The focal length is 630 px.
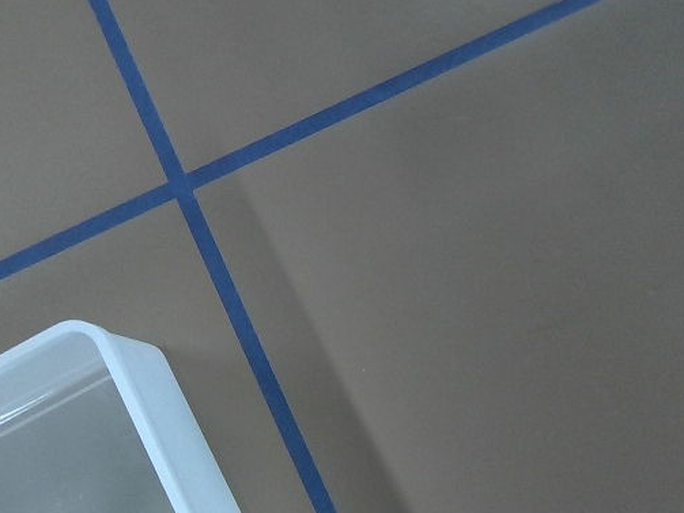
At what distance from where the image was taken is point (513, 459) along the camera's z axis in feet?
1.094

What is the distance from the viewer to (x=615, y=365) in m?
0.340

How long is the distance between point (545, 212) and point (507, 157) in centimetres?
3.7

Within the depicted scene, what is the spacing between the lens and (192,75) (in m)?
0.356

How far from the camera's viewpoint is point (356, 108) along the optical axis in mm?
355

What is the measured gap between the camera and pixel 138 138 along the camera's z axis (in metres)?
0.351

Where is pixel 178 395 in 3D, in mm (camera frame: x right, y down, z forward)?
(-85, 72, 324)

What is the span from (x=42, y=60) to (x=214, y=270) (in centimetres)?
15.7

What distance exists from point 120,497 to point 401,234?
20.5cm

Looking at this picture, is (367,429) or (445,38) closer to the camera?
(367,429)

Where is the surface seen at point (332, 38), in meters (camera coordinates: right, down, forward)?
(-0.006, -0.123, 0.359)

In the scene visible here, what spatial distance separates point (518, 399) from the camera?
0.337m

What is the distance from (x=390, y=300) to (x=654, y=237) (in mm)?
145

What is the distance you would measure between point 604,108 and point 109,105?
0.275m

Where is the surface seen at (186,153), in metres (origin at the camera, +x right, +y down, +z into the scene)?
(-0.087, -0.058, 0.351)

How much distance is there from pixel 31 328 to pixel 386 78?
240mm

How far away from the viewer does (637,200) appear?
13.81 inches

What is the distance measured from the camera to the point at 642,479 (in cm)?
33.3

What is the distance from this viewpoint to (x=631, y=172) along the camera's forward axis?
353 mm

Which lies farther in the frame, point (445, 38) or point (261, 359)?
point (445, 38)
